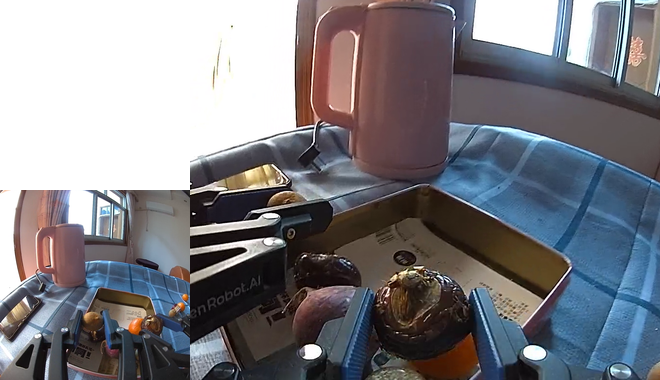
What's the straight distance from the spot at (459, 103) over to the dark brown wrinkled fruit at (421, 319) (cm)? Answer: 113.4 centimeters
Camera distance of the purple fruit at (324, 308) (cm)? Answer: 12.9 centimeters
Looking at this photo, would you say the spot at (366, 246) is nearer to the camera than the dark brown wrinkled fruit at (421, 319)? Write 1 for yes and 0 for no. Answer: 0
Out of the spot at (193, 336) and the spot at (248, 136), which one is the farther away? Answer: the spot at (248, 136)
Looking at this photo, what's the depth of the spot at (220, 333) (cm)? Answer: 14.5 centimeters
